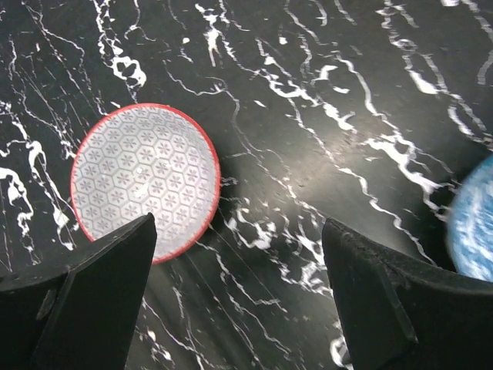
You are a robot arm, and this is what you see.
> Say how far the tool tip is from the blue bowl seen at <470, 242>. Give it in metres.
0.181 m
